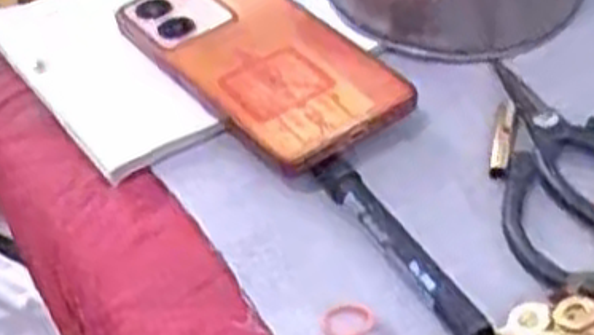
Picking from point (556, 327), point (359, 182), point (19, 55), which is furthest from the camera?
point (19, 55)

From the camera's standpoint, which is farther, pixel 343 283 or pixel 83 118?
pixel 83 118

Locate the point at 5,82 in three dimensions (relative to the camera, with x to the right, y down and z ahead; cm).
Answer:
(-14.2, -4.2, 54.4)

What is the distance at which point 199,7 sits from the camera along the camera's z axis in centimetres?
55.6

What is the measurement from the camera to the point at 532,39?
54.8cm

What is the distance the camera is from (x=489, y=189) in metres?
0.485

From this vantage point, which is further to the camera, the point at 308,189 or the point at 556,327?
the point at 308,189

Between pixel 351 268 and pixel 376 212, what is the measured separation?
0.027 metres

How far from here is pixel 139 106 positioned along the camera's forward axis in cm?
50.8

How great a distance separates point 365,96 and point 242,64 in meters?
0.072

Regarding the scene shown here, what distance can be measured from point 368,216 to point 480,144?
0.228 ft

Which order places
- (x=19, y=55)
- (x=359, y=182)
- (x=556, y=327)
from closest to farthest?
(x=556, y=327), (x=359, y=182), (x=19, y=55)

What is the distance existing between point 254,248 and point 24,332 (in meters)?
0.309

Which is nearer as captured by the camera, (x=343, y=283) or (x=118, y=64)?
(x=343, y=283)

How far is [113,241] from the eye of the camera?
0.499 m

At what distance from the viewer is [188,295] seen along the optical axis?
467 mm

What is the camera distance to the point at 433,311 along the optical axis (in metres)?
0.433

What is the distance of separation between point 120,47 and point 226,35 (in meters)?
0.052

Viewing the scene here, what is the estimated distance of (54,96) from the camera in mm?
518

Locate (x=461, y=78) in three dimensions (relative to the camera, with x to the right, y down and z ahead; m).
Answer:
(0.078, -0.042, 0.524)

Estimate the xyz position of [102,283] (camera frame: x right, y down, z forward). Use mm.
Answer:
(-85, 51, 488)

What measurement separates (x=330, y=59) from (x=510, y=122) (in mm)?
87

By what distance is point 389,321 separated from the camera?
43.8cm
